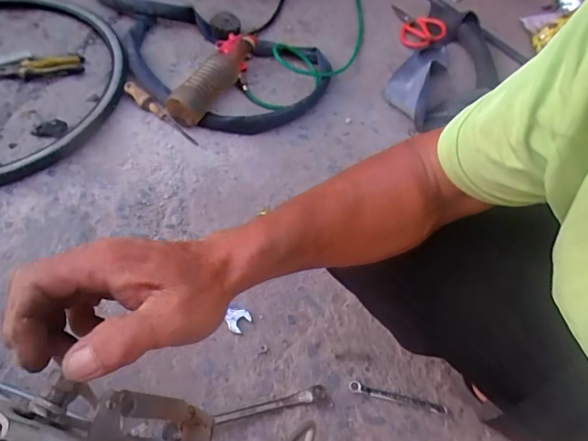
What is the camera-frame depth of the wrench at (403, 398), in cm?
59.7
